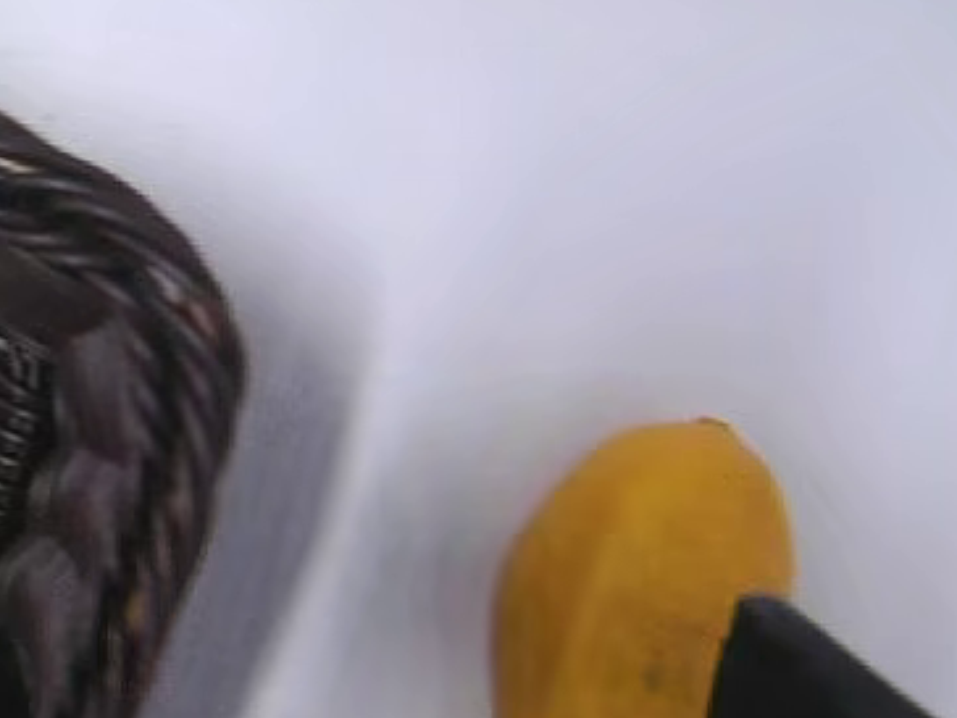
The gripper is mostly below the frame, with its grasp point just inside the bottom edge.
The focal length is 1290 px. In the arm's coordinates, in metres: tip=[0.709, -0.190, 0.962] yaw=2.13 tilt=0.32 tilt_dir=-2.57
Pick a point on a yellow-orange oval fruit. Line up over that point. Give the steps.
Yellow-orange oval fruit: pixel (624, 582)
Spot straight below the gripper: (367, 483)
Offset right in the picture ≈ 0.047 m
Offset up in the picture ≈ -0.012 m
Picture right, in the arm's axes = (cos(yaw), sin(yaw)) = (cos(2.13), sin(2.13)) = (-0.531, 0.848)
Picture up, in the arm's axes = (-sin(yaw), cos(yaw)) = (-0.848, -0.531)
Move = offset right × picture right + offset up × picture up = 0.047 × (-0.531, 0.848) + (-0.012) × (-0.848, -0.531) = (-0.015, 0.046) m
New position = tip + move = (0.709, -0.190) + (-0.015, 0.046) = (0.694, -0.144) m
Distance to move = √((-0.015)² + 0.046²) = 0.048 m
Already lined up (within 0.02 m)? 0.048 ≥ 0.02, so no
